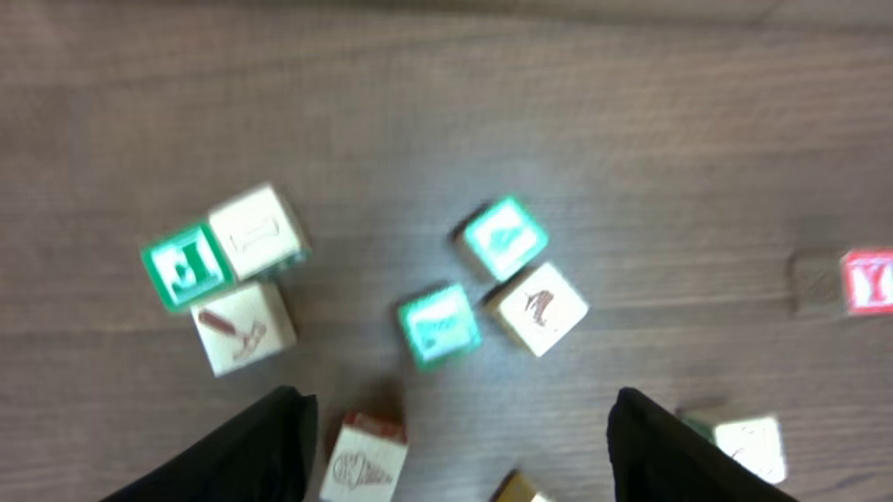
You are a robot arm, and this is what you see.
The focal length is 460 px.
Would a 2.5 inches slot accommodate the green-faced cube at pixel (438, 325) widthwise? yep
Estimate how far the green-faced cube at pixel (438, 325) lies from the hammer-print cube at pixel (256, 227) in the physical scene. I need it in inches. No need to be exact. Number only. 3
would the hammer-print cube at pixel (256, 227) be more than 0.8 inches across yep
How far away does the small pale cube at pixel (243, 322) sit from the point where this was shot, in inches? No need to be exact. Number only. 7
